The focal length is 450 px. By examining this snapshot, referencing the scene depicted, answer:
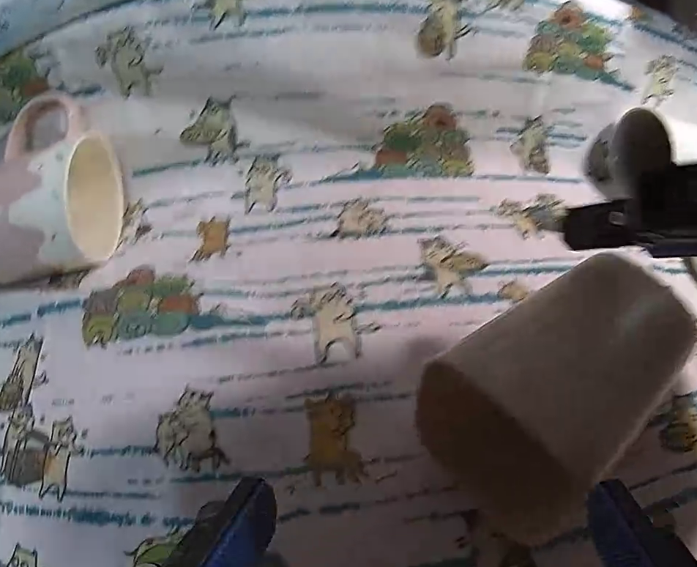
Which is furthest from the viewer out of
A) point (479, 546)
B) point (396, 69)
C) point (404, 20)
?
point (396, 69)

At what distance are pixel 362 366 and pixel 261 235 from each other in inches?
4.58

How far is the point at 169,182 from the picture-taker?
12.09 inches

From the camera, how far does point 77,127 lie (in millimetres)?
238

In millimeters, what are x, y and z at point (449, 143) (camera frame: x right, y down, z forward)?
(73, -108, 326)

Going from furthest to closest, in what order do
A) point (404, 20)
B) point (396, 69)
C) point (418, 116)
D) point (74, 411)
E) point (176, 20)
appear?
point (418, 116), point (396, 69), point (404, 20), point (176, 20), point (74, 411)

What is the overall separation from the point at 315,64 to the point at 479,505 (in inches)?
10.32

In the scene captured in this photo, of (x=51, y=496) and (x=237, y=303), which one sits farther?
(x=237, y=303)

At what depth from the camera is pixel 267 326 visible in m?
0.22

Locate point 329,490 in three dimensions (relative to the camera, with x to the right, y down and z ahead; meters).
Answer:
(-0.009, 0.080, 0.164)

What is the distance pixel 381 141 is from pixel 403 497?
0.803 feet

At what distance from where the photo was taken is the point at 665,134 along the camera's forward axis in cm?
27.8

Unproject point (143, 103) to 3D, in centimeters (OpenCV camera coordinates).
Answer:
(-13.9, -12.2, 26.1)

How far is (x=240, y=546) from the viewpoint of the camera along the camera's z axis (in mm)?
87

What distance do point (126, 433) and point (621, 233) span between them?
0.737 ft

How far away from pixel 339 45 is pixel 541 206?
0.18 meters

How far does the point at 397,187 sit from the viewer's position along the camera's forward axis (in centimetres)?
31.0

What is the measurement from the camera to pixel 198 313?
227mm

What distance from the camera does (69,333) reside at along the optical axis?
0.22 m

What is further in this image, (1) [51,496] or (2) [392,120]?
(2) [392,120]

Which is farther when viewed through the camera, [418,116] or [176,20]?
[418,116]

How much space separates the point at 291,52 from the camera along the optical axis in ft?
0.84

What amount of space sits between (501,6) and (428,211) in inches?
6.00
